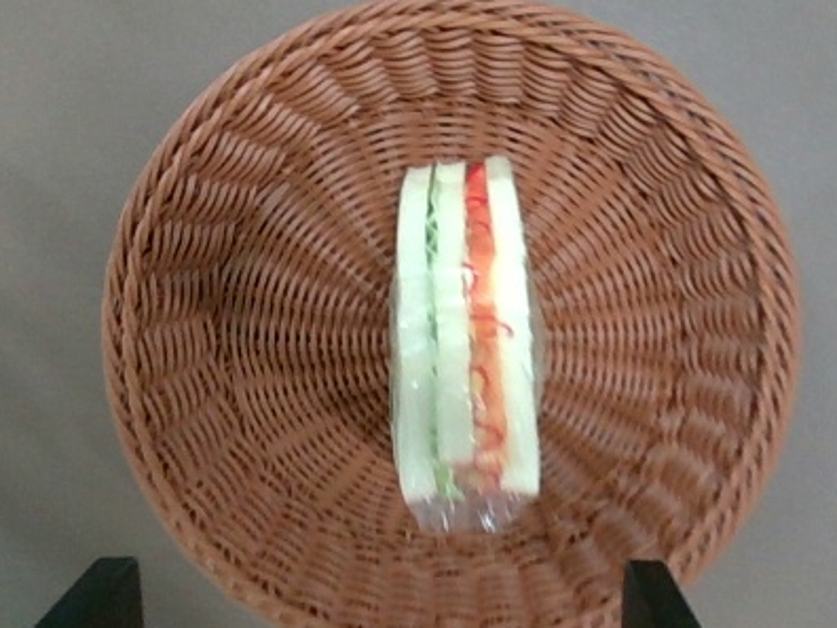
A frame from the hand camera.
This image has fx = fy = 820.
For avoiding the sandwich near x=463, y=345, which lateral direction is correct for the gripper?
left
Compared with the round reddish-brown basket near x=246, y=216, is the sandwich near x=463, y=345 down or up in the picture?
down
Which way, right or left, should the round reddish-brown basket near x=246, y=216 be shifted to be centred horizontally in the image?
right
